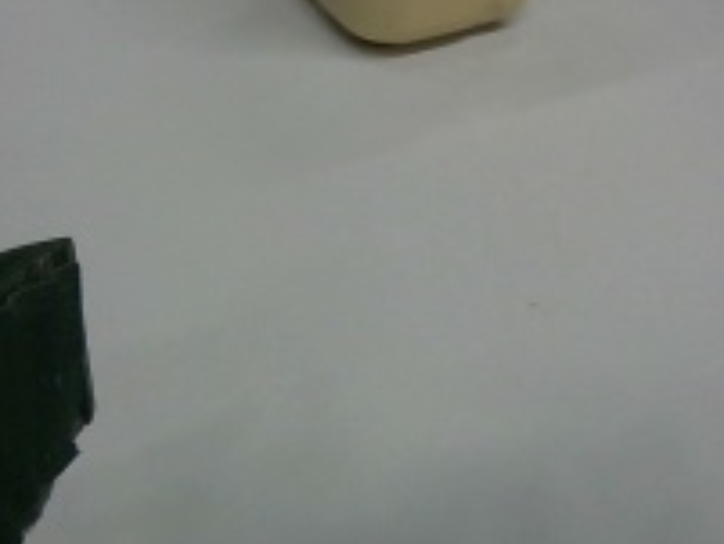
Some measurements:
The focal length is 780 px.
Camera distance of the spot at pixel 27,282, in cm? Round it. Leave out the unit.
8

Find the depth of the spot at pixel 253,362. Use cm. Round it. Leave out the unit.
20

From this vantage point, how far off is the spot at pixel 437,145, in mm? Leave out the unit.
263

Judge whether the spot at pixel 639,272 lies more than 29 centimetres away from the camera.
No.

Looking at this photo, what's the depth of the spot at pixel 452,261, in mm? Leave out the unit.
227

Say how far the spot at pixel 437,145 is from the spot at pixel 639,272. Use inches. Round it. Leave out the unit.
3

